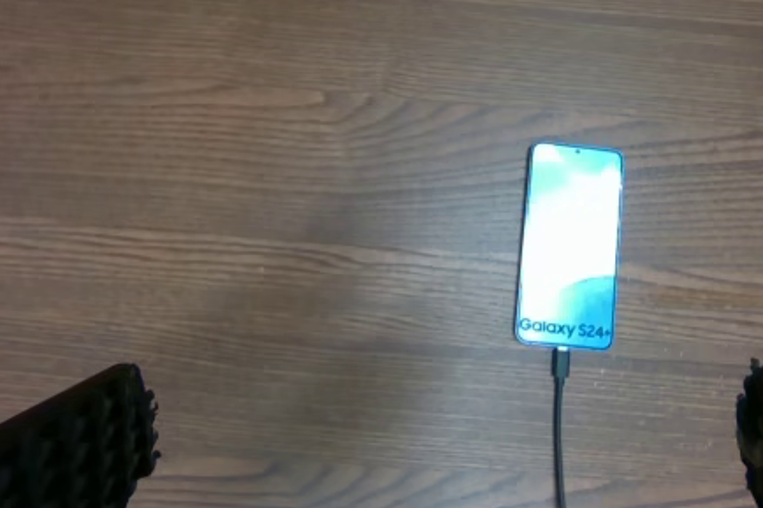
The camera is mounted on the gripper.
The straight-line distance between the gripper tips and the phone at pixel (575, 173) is 380 mm.
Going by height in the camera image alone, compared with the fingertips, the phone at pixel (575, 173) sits higher.
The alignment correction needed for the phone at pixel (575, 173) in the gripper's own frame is 112 mm to the right and 110 mm down.
